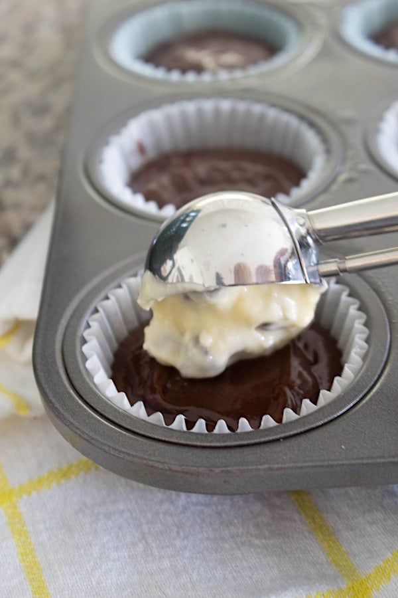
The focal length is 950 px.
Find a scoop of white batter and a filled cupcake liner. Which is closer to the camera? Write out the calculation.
Scoop of white batter: pixel (223, 322), depth ≈ 20.4 cm
Filled cupcake liner: pixel (132, 315), depth ≈ 23.4 cm
Comparison: 20.4 < 23.4
Closer: scoop of white batter
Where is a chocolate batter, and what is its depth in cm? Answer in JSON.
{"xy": [233, 383], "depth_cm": 21.5}
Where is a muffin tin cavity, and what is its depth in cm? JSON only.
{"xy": [211, 135], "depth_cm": 30.8}
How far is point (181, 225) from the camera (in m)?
0.197
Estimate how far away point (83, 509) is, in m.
0.206
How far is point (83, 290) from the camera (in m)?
0.228
